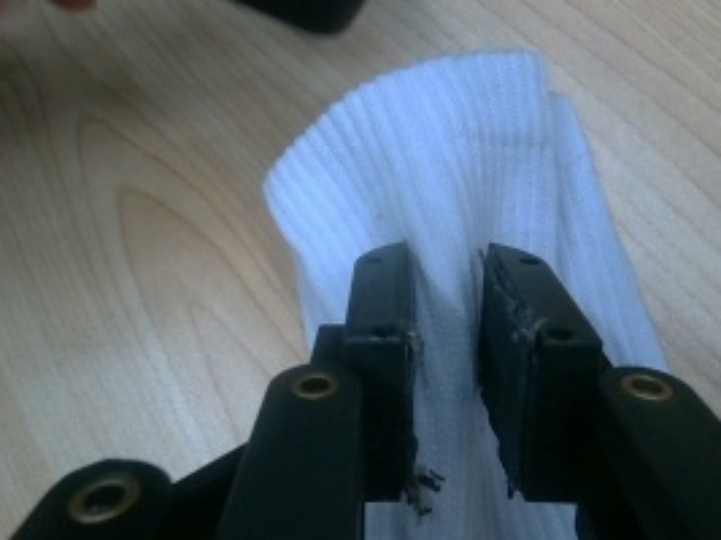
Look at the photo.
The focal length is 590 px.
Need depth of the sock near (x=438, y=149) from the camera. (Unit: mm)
approx. 100 millimetres
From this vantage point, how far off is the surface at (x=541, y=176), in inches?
approx. 4 inches
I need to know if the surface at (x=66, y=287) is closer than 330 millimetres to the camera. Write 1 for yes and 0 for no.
1
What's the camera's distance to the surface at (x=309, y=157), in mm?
approx. 111 millimetres
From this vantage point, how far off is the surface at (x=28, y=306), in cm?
approx. 15 centimetres
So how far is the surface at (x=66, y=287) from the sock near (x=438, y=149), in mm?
approx. 102 millimetres
